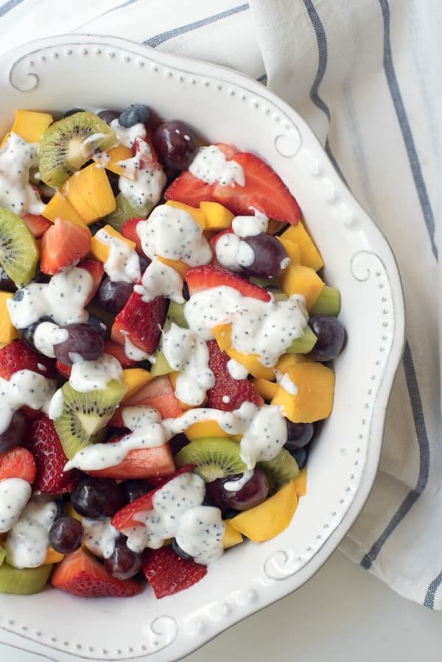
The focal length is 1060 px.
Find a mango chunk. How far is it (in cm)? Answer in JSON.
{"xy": [268, 515], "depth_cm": 48.9}
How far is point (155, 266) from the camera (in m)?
0.480
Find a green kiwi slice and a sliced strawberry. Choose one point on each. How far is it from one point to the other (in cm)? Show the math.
Green kiwi slice: pixel (86, 415), depth ≈ 47.5 cm
Sliced strawberry: pixel (89, 578), depth ≈ 48.3 cm
Difference in the image plane ≈ 7.5 cm
Depth difference = 48.3 - 47.5 = 0.8 cm
Straight-line distance = √(difference in the image plane² + depth difference²) = √(7.5² + 0.8²) = 7.5 cm
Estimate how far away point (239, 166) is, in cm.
49.2
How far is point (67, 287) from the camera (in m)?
0.478
